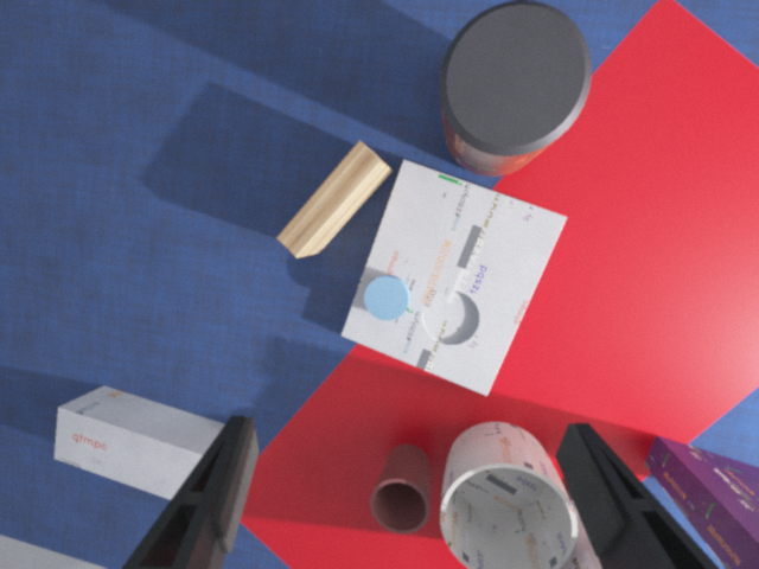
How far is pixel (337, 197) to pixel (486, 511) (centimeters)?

28.9

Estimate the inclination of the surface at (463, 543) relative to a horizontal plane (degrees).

89

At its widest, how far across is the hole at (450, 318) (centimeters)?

4.4

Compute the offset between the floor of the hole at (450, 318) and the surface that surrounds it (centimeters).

0.5

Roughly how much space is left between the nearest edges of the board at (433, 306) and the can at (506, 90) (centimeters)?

0.8

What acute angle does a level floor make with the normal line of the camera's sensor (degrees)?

77

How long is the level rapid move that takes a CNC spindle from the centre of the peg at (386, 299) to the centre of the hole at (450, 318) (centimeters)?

5.1

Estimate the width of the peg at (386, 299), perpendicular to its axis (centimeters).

3.4

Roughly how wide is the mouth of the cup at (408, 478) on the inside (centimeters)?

3.9

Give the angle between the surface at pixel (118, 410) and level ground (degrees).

90

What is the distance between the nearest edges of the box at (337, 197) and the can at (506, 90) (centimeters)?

4.6

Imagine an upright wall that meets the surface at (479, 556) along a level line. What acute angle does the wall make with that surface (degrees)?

1

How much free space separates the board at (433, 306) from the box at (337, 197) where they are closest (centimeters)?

0.8

